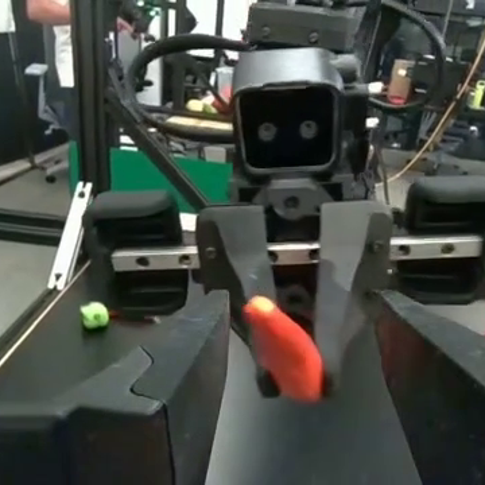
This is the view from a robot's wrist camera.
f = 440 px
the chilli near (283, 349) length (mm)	36
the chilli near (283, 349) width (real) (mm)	17
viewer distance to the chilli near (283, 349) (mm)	125
